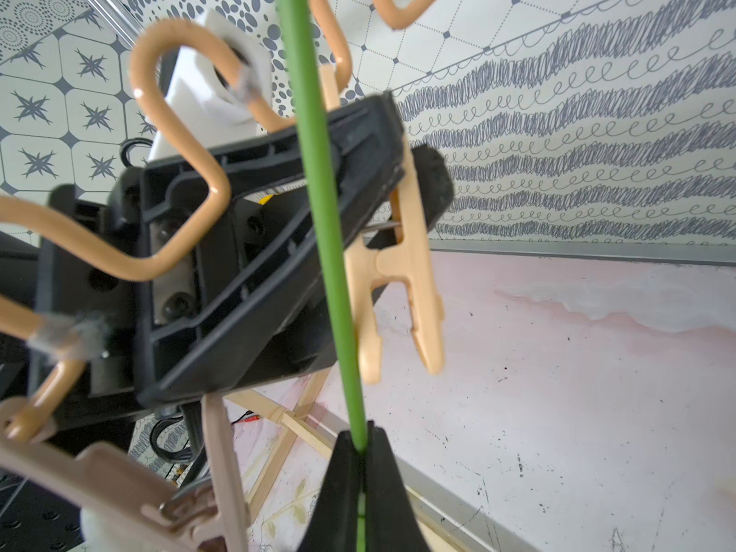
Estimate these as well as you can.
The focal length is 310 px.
Pixel (x=188, y=140) has a depth from the camera of sixty-nine millimetres.
The camera sees pixel (x=572, y=517) at a depth of two hundred eighty-six millimetres.
Of pixel (x=94, y=103) and pixel (x=640, y=382), the one nearer the lens is pixel (x=640, y=382).
In the comparison between pixel (x=251, y=267) and pixel (x=503, y=373), the closer to the camera is pixel (x=251, y=267).
As the crow flies, pixel (x=94, y=103) to pixel (x=446, y=439) is seven hundred fifty-five millimetres.
